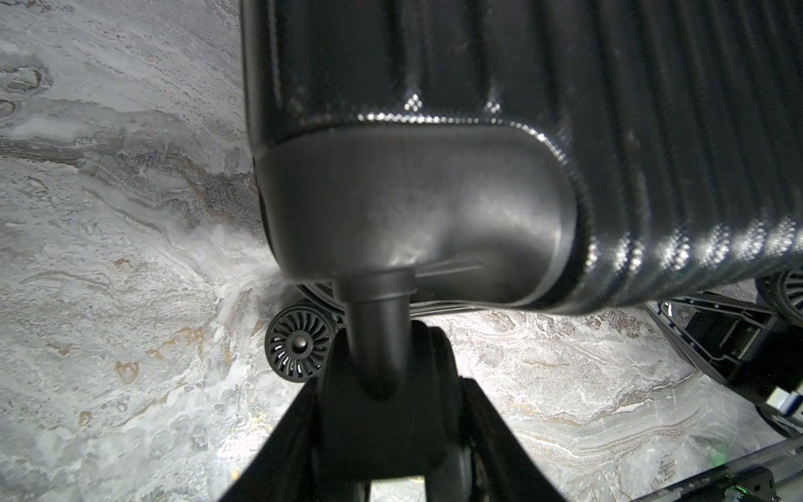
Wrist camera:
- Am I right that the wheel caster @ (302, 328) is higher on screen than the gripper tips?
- Yes.
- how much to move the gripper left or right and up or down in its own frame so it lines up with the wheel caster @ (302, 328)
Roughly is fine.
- Move 7cm to the left and 6cm down.
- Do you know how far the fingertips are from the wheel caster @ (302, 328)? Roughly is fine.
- About 14cm straight-line.
